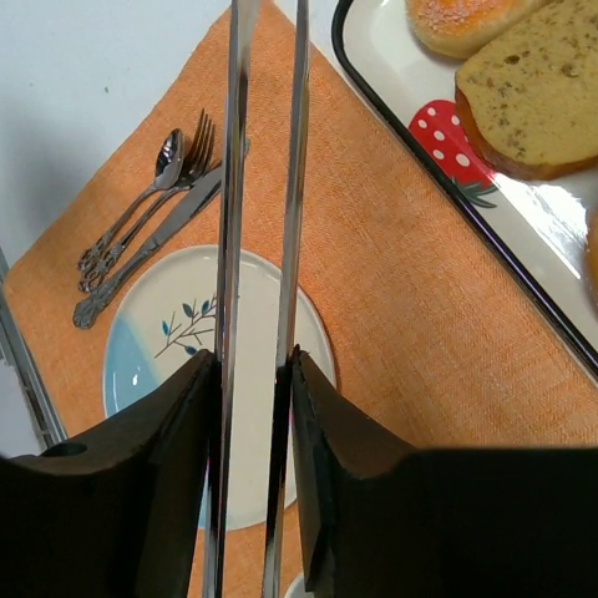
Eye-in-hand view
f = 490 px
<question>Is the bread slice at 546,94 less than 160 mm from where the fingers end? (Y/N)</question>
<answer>N</answer>
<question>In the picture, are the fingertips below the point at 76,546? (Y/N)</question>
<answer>N.</answer>
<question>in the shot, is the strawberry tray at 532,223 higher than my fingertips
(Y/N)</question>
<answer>Y.</answer>
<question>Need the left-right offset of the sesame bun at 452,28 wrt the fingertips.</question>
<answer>106 mm to the right.</answer>
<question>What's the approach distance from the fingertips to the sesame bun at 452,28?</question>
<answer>Estimated 216 mm.</answer>
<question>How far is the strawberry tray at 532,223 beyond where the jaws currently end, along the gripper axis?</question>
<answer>About 130 mm along the axis.</answer>
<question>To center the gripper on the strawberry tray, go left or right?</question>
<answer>Hmm, right.</answer>
